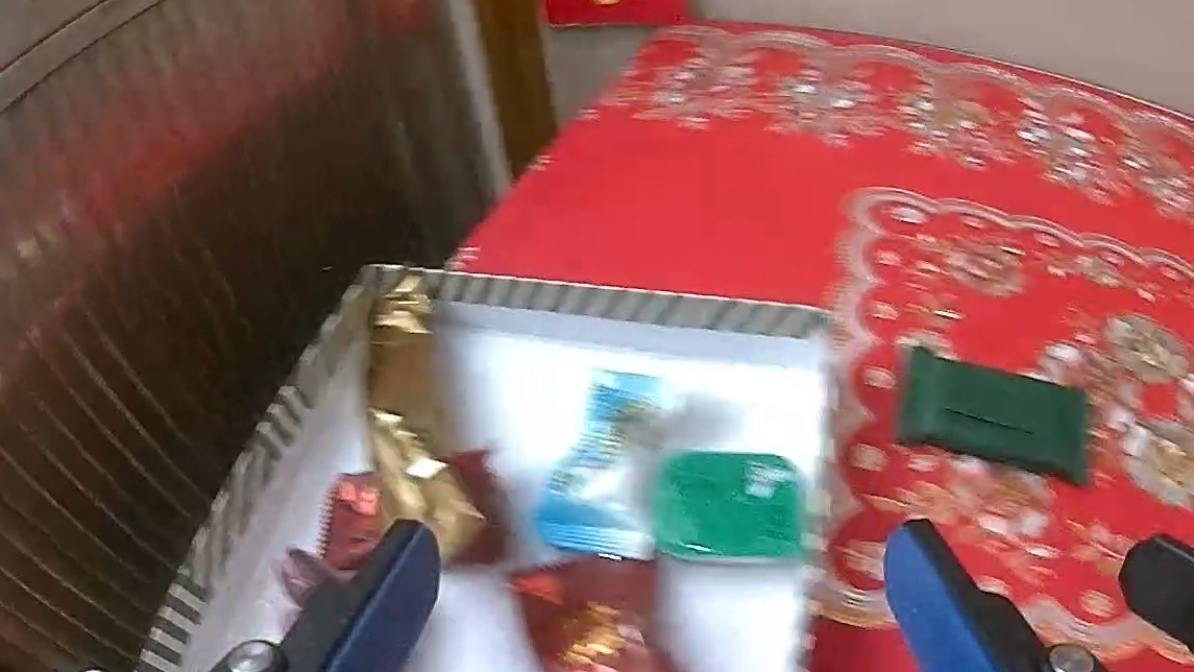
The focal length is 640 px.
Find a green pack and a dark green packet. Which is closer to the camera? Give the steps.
Green pack: pixel (730, 507), depth ≈ 22.1 cm
Dark green packet: pixel (991, 426), depth ≈ 24.6 cm
Comparison: 22.1 < 24.6
Closer to the camera: green pack
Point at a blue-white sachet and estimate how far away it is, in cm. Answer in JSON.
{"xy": [600, 465], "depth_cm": 22.6}
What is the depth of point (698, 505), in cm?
22.2
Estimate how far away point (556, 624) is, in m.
0.200
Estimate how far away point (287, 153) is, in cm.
44.3
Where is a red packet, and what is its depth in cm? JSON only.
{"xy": [610, 669], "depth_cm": 18.1}
